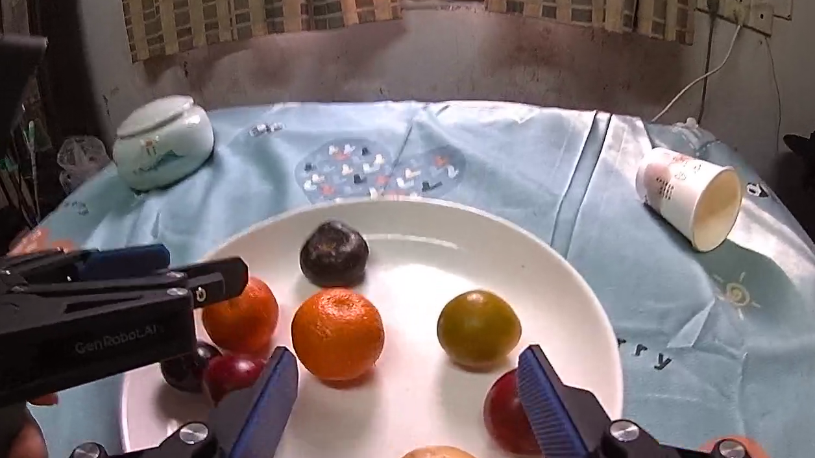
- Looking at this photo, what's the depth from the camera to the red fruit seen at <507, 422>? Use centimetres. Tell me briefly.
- Roughly 14.2 centimetres.
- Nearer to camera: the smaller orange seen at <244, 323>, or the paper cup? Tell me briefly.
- The smaller orange sits closer.
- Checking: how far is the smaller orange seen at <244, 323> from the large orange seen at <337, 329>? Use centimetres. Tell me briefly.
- Just about 5.9 centimetres.
